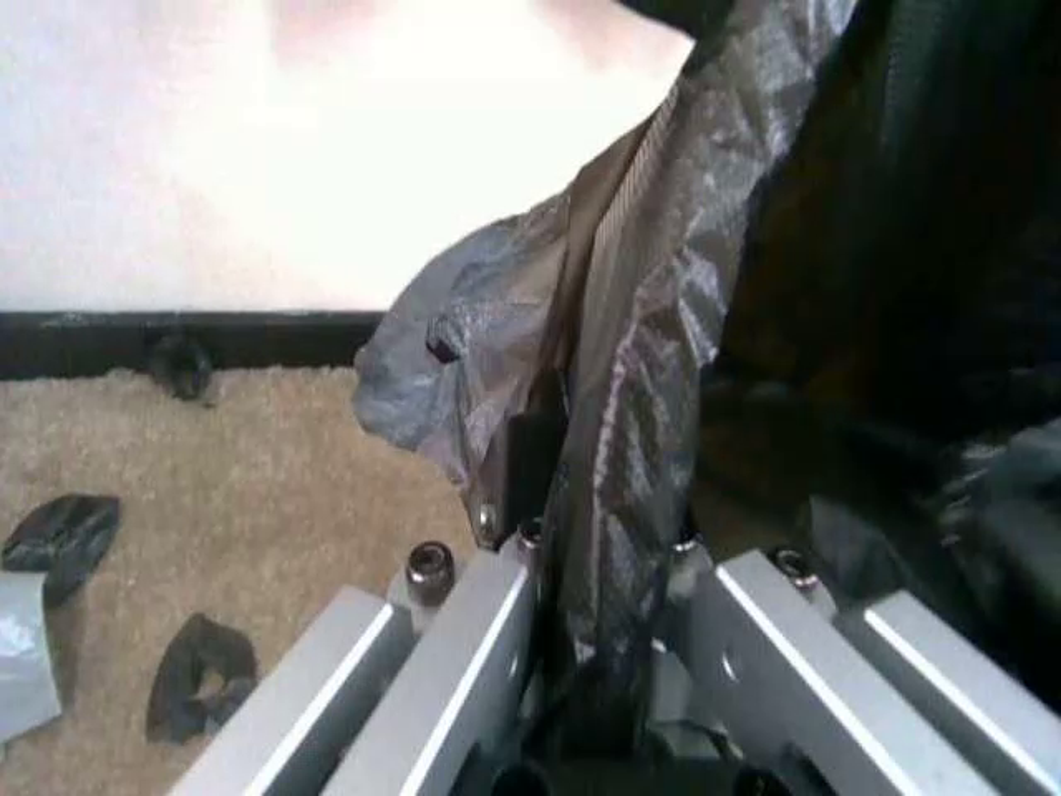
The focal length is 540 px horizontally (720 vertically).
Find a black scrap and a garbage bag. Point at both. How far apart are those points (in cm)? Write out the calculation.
Black scrap: pixel (63, 538), depth ≈ 38.6 cm
Garbage bag: pixel (27, 679), depth ≈ 32.1 cm
Offset across the image ≈ 6.2 cm
Depth offset = 38.6 − 32.1 = 6.5 cm
Distance = √(offset across the image² + depth offset²) = √(6.2² + 6.5²) = 9.0 cm
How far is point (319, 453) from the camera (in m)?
0.476
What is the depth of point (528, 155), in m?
0.427
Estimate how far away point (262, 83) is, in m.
0.348
